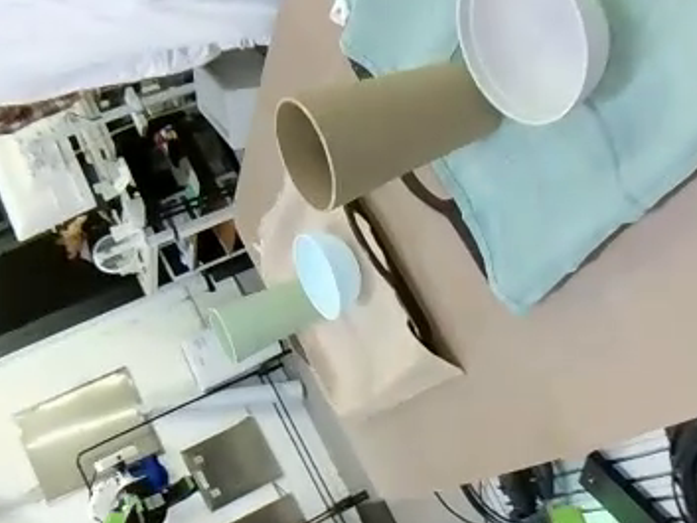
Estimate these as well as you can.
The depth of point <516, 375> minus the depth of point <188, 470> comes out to -3.47 meters.
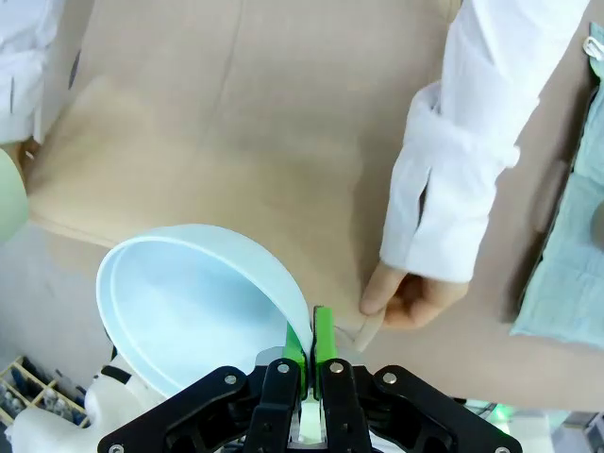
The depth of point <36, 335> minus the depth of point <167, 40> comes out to 1.72 meters.
